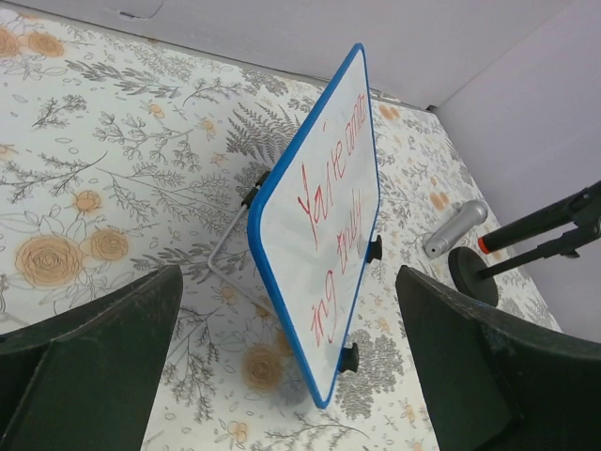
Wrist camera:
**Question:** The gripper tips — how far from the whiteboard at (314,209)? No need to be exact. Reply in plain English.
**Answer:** It measures 0.12 m.

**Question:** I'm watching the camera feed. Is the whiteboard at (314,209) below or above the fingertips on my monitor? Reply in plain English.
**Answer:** The whiteboard at (314,209) appears above the fingertips in the 2D image.

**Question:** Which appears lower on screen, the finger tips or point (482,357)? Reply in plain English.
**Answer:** Point (482,357) is lower in the image.

